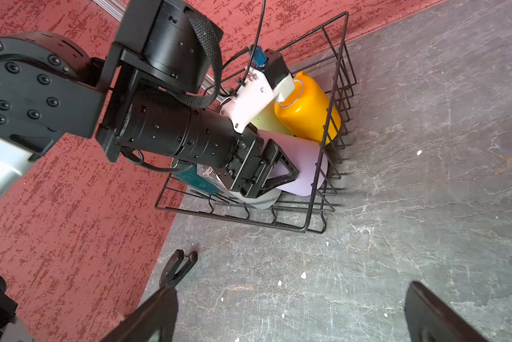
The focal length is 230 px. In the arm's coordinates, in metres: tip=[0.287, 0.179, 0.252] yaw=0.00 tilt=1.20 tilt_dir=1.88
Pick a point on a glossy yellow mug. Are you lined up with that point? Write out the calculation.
Glossy yellow mug: at (302, 110)
Where the gripper would land if lowered vertically: (430, 329)
Gap right in the image ≈ -0.068 m
Gap up in the image ≈ 0.255 m
Image right, in the arm's axes = (cos(yaw), sin(yaw)) = (cos(0.00), sin(0.00)) = (1.000, 0.000)
Image up, in the arm's axes = (-sin(yaw), cos(yaw)) = (0.000, 1.000)
Move = gap right × image right + gap up × image up = -0.068 × (1.000, 0.000) + 0.255 × (0.000, 1.000) = (-0.068, 0.255) m
Target = tip + move = (0.287, 0.179) + (-0.068, 0.255) = (0.219, 0.434) m
Distance to move = √((-0.068)² + 0.255²) = 0.264 m
Lined up (within 0.02 m)? 0.264 ≥ 0.02, so no
